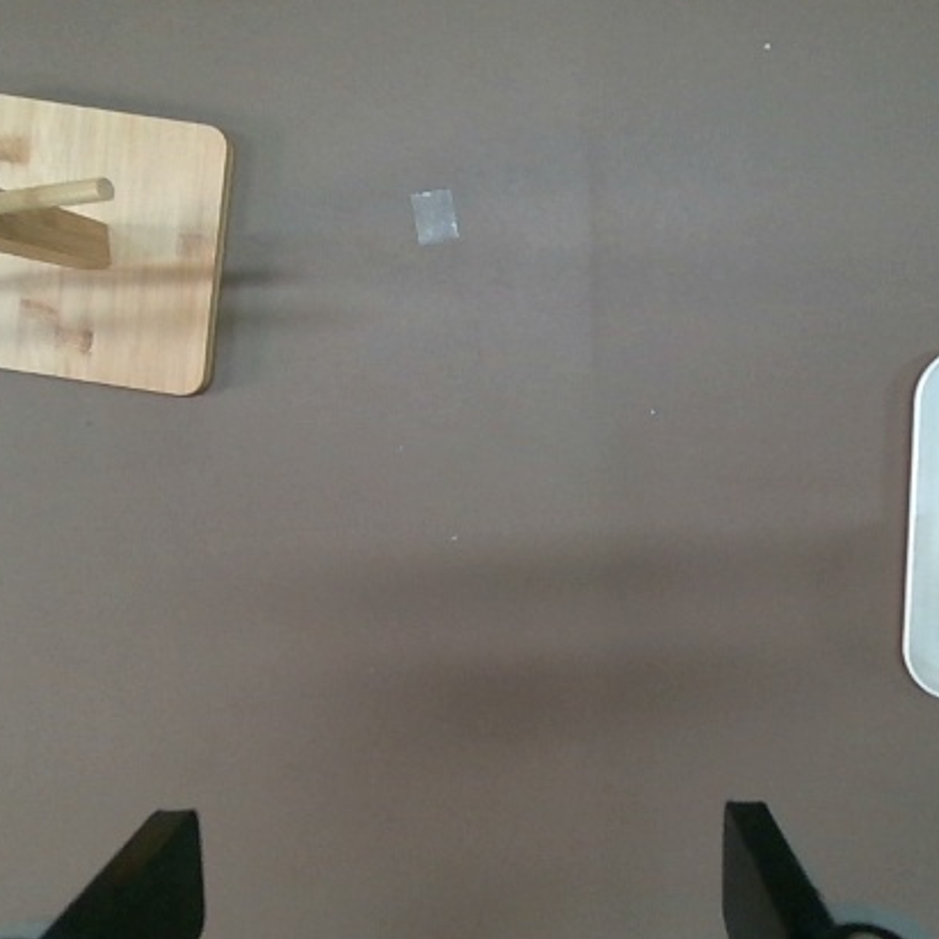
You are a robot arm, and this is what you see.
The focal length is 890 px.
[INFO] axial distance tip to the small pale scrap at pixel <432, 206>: 38 cm
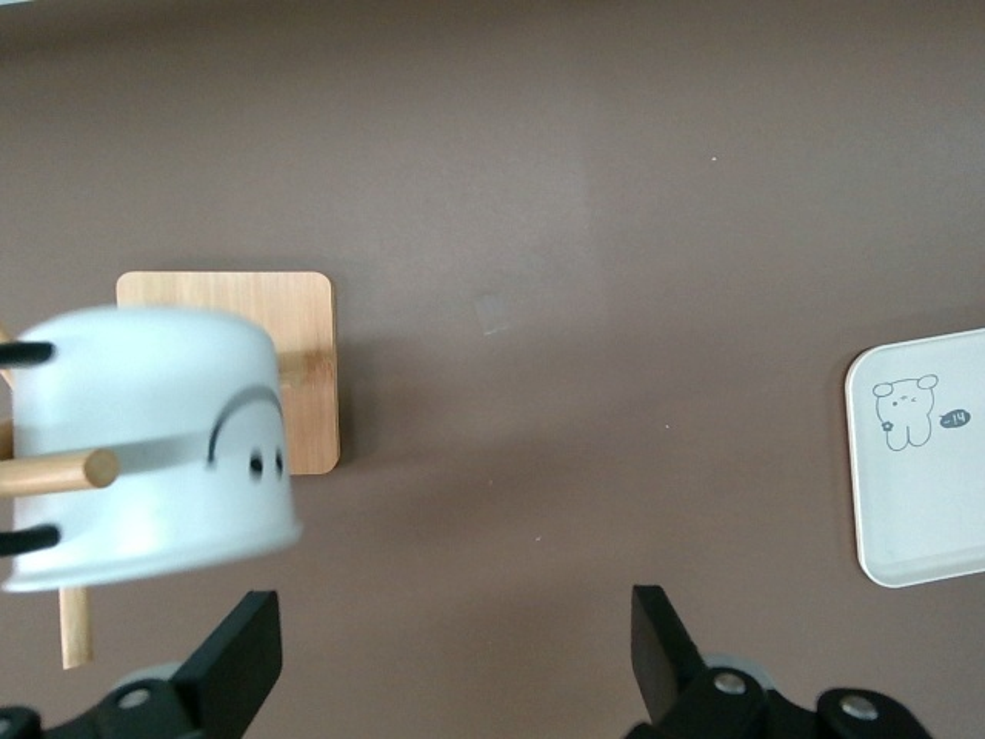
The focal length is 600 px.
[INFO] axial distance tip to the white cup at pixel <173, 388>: 3 cm
